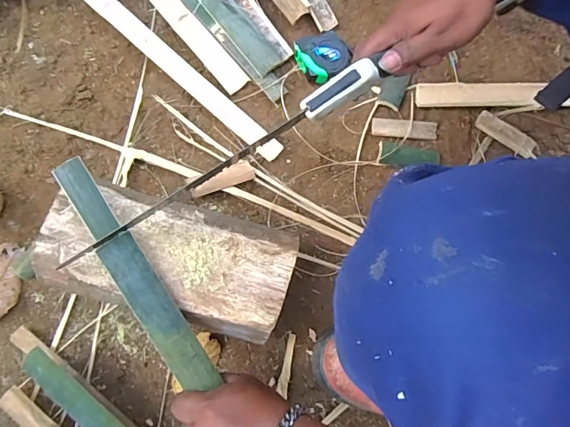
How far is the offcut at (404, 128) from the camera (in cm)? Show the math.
Edges: (370, 126), (436, 131)
Physical size ≈ 9.8 cm
Apparent size = √((436 − 370)² + (131 − 126)²) = 66 px
Focal length ≈ 420 px
Depth = focal length × physical size ÷ apparent size = 420 × 9.8 ÷ 66 = 62.4 cm
